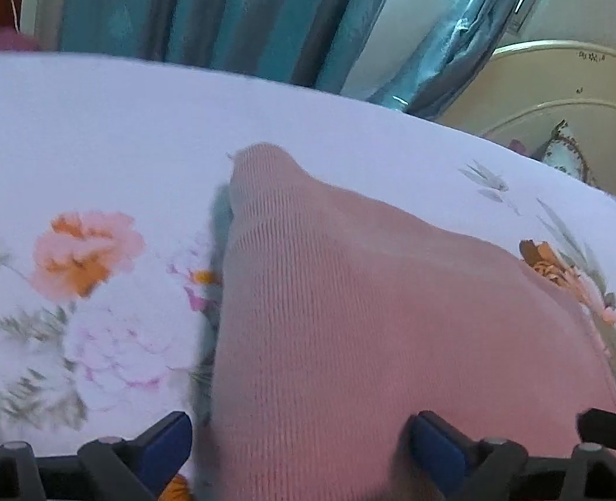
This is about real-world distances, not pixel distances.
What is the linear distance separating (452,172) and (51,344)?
367 mm

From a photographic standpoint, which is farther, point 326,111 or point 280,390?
point 326,111

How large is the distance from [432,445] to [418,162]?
31.6 centimetres

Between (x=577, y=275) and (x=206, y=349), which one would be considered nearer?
(x=206, y=349)

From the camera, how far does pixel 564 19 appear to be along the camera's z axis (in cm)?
112.0

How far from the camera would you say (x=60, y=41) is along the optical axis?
3.237 ft

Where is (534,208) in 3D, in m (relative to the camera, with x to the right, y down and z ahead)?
(0.244, -0.052, 0.425)

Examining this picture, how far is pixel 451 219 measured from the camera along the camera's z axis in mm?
337

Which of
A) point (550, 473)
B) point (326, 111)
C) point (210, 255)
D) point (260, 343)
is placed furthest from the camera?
point (326, 111)

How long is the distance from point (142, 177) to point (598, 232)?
0.524 metres

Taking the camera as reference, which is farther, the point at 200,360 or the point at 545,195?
the point at 545,195

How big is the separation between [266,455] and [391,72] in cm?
130.3

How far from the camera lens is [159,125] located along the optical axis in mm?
306

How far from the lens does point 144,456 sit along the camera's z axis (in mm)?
95

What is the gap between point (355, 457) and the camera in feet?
0.396

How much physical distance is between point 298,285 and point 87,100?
0.876ft

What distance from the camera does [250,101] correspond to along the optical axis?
0.383 m

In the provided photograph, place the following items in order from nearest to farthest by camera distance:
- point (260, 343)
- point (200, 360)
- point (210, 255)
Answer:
point (260, 343), point (200, 360), point (210, 255)

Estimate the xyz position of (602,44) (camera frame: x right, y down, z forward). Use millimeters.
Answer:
(1021, -775, 1143)

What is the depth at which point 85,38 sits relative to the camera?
3.184ft

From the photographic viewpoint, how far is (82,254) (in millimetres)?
194

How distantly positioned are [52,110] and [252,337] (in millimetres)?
267

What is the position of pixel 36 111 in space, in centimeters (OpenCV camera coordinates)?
(-20.8, -11.6, 27.8)
